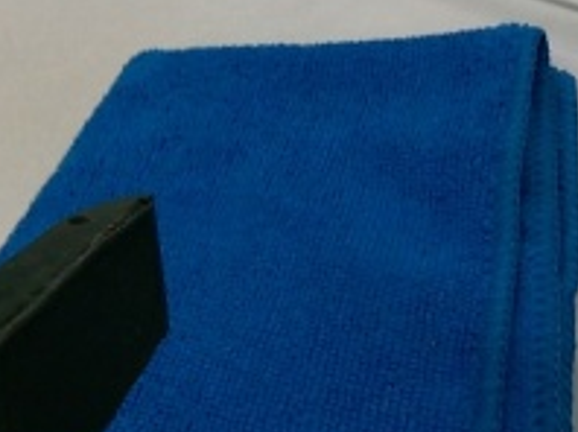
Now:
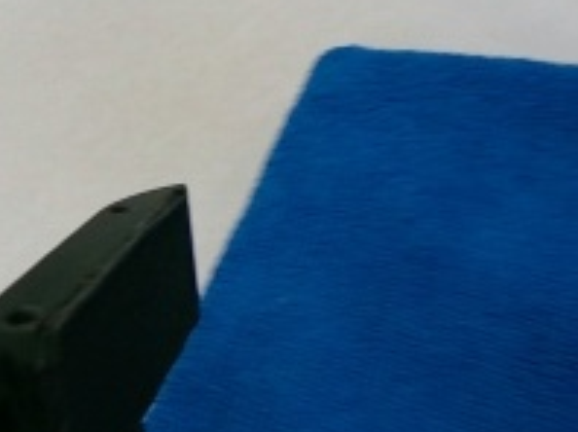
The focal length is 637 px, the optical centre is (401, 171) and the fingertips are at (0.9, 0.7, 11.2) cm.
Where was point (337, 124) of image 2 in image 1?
[131, 108]
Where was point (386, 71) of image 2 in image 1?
[174, 65]
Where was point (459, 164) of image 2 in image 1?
[221, 128]
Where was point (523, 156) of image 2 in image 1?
[271, 116]
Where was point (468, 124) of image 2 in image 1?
[231, 97]
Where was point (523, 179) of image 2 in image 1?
[269, 134]
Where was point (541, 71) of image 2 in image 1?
[289, 51]
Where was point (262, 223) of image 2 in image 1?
[58, 183]
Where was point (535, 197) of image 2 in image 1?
[277, 146]
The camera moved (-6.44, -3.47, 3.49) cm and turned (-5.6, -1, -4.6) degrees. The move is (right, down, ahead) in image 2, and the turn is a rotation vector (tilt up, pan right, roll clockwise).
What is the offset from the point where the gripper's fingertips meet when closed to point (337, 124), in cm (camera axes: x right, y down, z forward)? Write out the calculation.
Same point in image 1: (131, 108)
Lens distortion: small
Without the rotation = (131, 108) rotated by (5.6, 1, 4.6) degrees = (148, 24)
Parallax in x = 148 - 337 = -189 px
Pixels from centre = 148 - 401 = -253 px
Depth = (focal length · move right - pixels from centre · move ahead) / parallax = (637 · (-6.44) - (-253) · 3.49) / (-189) = (-4102.28 - (-882.97)) / (-189) = -3219.31 / (-189) = 17.0 cm
Right of the camera = (x - centre x) · depth / focal length = (337 - 401) · 17.0 / 637 = -1.7 cm
Down from the camera = (y - centre y) · depth / focal length = (124 - 171) · 17.0 / 637 = -1.3 cm
Offset = (right, down, depth) - fingertips = (-1.7, -1.3, 17.0) - (0.9, 0.7, 11.2) = (-2.6, -2.0, 5.8) cm
Between the fingers? no
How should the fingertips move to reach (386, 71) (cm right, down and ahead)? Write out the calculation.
Same point in image 1: (174, 65)
Lens distortion: small
Without the rotation = (174, 65) rotated by (5.6, 1, 4.6) degrees = (193, -17)
Parallax in x = 193 - 386 = -193 px
Pixels from centre = 193 - 401 = -208 px
Depth = (focal length · move right - pixels from centre · move ahead) / parallax = (637 · (-6.44) - (-208) · 3.49) / (-193) = (-4102.28 - (-725.92)) / (-193) = -3376.36 / (-193) = 17.5 cm
Right of the camera = (x - centre x) · depth / focal length = (386 - 401) · 17.5 / 637 = -0.4 cm
Down from the camera = (y - centre y) · depth / focal length = (71 - 171) · 17.5 / 637 = -2.7 cm
Offset = (right, down, depth) - fingertips = (-0.4, -2.7, 17.5) - (0.9, 0.7, 11.2) = (-1.3, -3.4, 6.3) cm
Between the fingers? no
